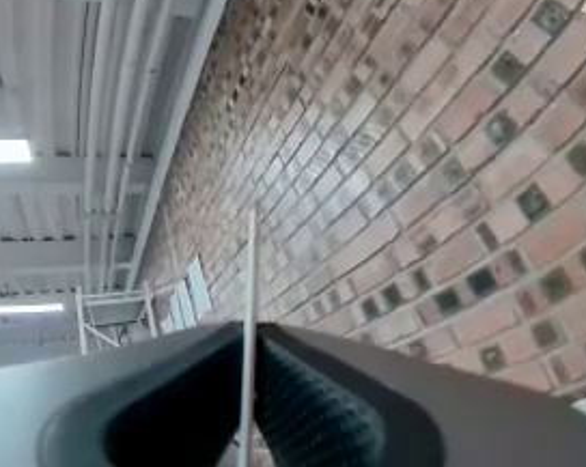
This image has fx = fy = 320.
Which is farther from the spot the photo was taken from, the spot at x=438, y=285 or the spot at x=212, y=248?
the spot at x=212, y=248
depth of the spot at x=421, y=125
around 58.4 centimetres
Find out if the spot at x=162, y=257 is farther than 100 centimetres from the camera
yes
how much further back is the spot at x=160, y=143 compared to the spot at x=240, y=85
around 147.1 centimetres
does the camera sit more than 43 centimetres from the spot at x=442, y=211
yes
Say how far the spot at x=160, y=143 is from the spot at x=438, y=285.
around 262.6 centimetres
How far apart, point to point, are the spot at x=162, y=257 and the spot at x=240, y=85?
around 165.3 centimetres
